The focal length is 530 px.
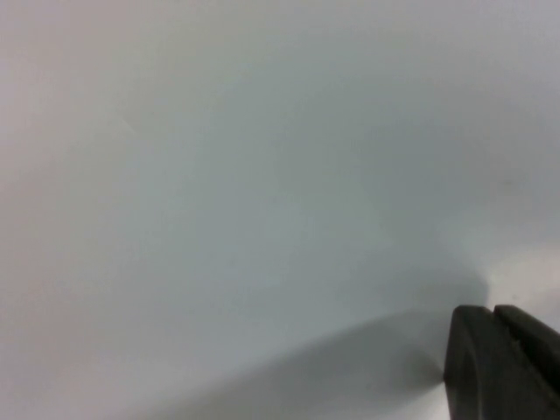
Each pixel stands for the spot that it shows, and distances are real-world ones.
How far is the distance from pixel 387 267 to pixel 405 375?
0.025 metres

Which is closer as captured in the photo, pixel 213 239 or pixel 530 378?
pixel 530 378

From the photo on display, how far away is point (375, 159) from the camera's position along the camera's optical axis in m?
0.116

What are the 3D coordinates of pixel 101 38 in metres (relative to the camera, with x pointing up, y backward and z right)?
(0.036, -0.107, -0.035)

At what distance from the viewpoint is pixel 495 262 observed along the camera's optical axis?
123 millimetres

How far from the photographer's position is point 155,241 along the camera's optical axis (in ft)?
0.360

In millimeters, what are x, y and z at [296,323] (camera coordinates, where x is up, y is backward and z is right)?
(-24, -117, 4)

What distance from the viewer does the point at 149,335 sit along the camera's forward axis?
109 millimetres

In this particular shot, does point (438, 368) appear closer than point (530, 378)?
No

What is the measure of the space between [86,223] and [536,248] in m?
0.100

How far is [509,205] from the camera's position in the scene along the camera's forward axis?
0.401 ft

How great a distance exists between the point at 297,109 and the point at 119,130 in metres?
0.037

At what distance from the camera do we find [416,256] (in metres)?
0.119

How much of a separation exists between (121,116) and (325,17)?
0.152 feet

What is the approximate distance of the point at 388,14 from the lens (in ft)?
0.367

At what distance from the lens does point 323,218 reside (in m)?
0.116

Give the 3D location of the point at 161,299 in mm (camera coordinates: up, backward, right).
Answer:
(-17, -110, -24)

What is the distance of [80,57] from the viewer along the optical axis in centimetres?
10.6

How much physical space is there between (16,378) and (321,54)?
0.286ft
